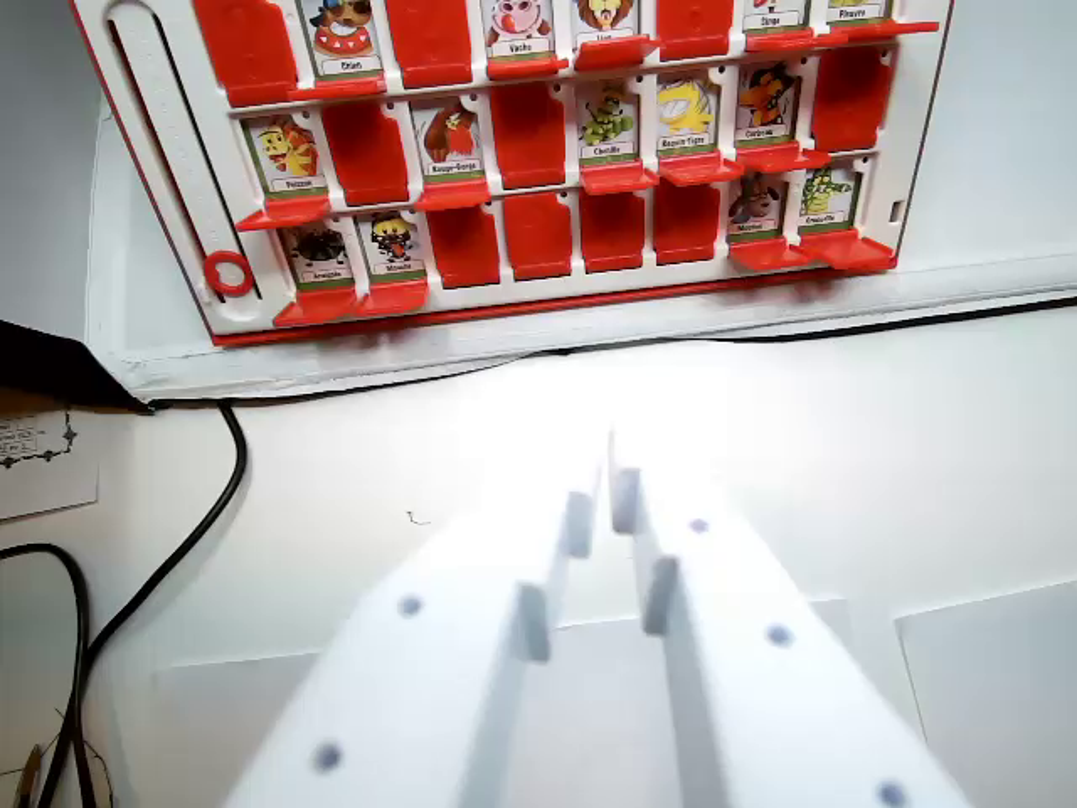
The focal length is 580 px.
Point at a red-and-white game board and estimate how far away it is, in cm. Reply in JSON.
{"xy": [505, 298], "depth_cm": 26.4}
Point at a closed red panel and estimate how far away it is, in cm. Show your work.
Pixel: (850, 98)
Opposite edges: (814, 94), (888, 103)
Size in the image = sqrt((888 - 814)^2 + (103 - 94)^2) = 75 px
Physical size: about 3.0 cm
Distance from the camera = focal length * physical size / size in the image = 580 * 3.0 / 75 = 23.2 cm
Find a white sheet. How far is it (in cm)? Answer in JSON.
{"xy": [1002, 691], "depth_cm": 24.3}
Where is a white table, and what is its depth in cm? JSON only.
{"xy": [339, 490], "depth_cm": 26.7}
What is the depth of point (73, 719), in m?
0.237
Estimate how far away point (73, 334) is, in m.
0.262
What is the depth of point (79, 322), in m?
0.268
